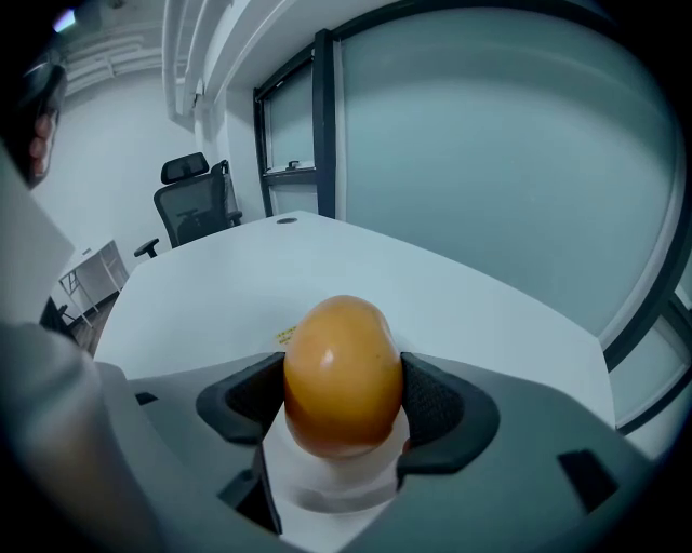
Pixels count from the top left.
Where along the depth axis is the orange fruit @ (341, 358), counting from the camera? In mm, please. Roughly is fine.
Approximately 60 millimeters
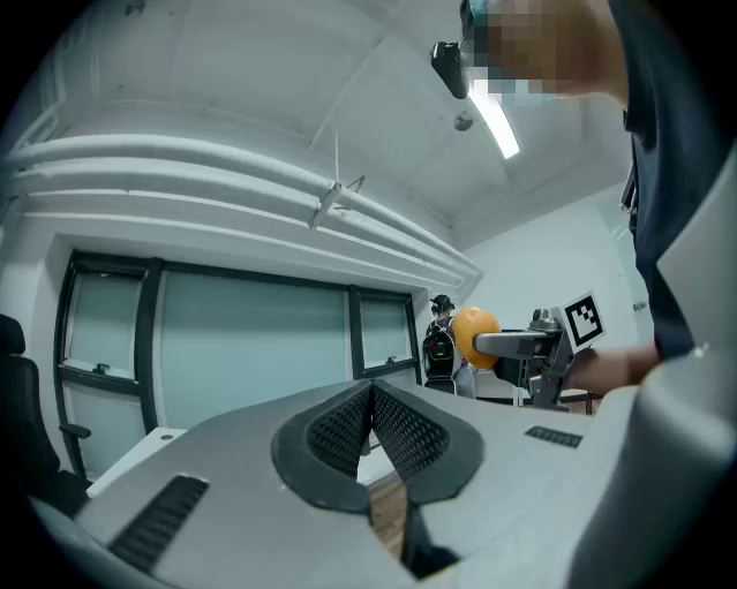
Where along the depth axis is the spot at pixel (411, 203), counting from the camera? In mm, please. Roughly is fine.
Approximately 2436 millimeters
